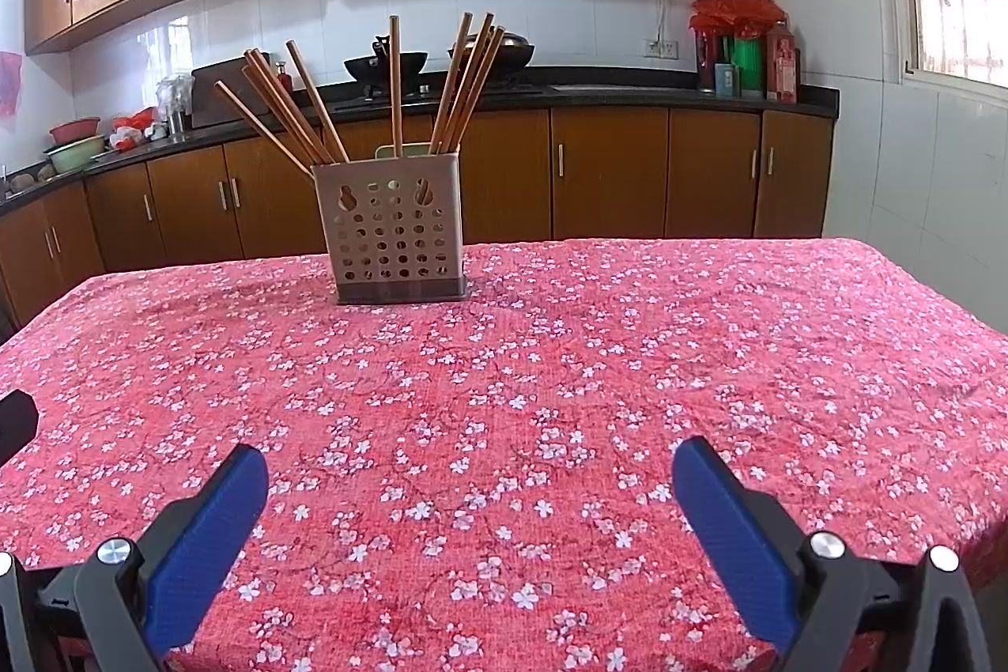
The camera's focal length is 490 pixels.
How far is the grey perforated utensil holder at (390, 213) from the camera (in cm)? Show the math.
Physical span: about 12.9 cm
Edges: (325, 235), (461, 226)
Span in the image = sqrt((461 - 325)^2 + (235 - 226)^2) = 136 px
Distance = focal length * physical span / span in the image = 490 * 12.9 / 136 = 46.5 cm
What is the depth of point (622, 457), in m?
0.268
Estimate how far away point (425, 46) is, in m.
1.883
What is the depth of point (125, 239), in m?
1.658
